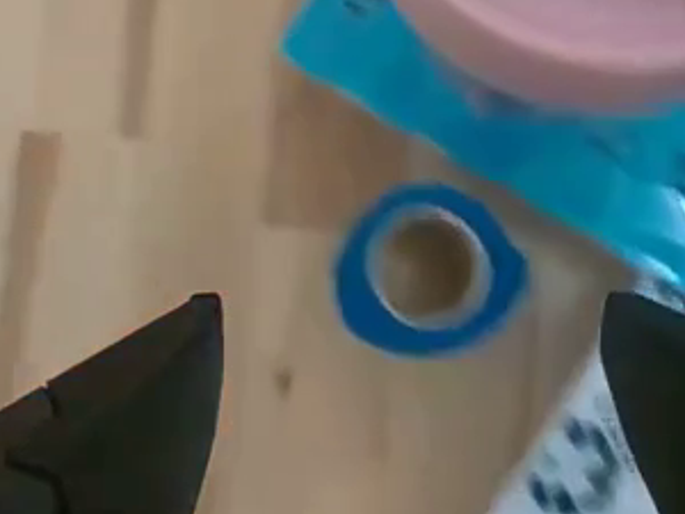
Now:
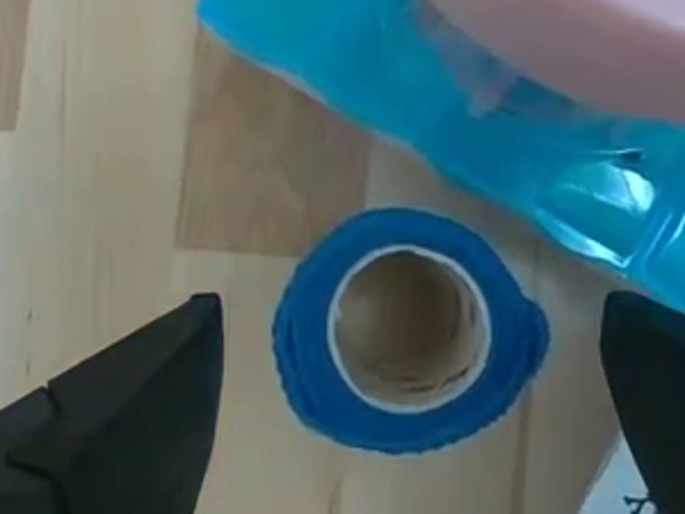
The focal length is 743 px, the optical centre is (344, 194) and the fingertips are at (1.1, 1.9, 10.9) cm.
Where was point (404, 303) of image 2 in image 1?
[430, 252]
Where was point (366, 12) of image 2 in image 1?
[402, 45]
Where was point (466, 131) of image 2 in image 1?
[473, 130]
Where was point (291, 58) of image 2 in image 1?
[350, 80]
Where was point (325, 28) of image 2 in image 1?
[374, 57]
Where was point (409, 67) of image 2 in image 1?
[433, 84]
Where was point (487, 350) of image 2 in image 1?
[488, 285]
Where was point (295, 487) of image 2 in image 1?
[350, 396]
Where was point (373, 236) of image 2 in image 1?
[408, 206]
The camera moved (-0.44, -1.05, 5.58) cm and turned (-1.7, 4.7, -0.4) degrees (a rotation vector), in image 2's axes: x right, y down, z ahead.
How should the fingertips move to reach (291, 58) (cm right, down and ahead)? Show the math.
Match in image 1: (350, 80)
Lens distortion: small
Corrected for the turn = (350, 80) rotated by (1.7, -4.7, 0.4) degrees = (290, 57)
Parallax in x = 290 - 291 = -1 px, too small to triangulate
Depth by eye: about 15.5 cm
Right of the camera = (x - centre x) * depth / focal length = (291 - 344) * 15.5 / 743 = -1.1 cm
Down from the camera = (y - centre y) * depth / focal length = (58 - 194) * 15.5 / 743 = -2.8 cm
From the fingertips = (right, down, depth) - fingertips = (-1.1, -2.8, 15.5) - (1.1, 1.9, 10.9) = (-2.2, -4.7, 4.6) cm
Is that point where the fingertips would close? no
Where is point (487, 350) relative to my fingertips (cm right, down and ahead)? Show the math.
Match in image 1: (488, 285)
Lens distortion: small
Corrected for the turn = (488, 285) rotated by (1.7, -4.7, 0.4) degrees = (425, 262)
Parallax in y = 262 - 350 = -88 px
Pixels from centre = 262 - 194 = 68 px
Depth = (focal length * move down - pixels from centre * move ahead) / parallax = (743 * (-1.05) - 68 * 5.58) / (-88) = (-780.15 - 379.44) / (-88) = -1159.59 / (-88) = 13.2 cm
Right of the camera = (x - centre x) * depth / focal length = (487 - 344) * 13.2 / 743 = 2.5 cm
Down from the camera = (y - centre y) * depth / focal length = (350 - 194) * 13.2 / 743 = 2.8 cm
From the fingertips = (right, down, depth) - fingertips = (2.5, 2.8, 13.2) - (1.1, 1.9, 10.9) = (1.4, 0.9, 2.3) cm
Is that point where the fingertips would close? no
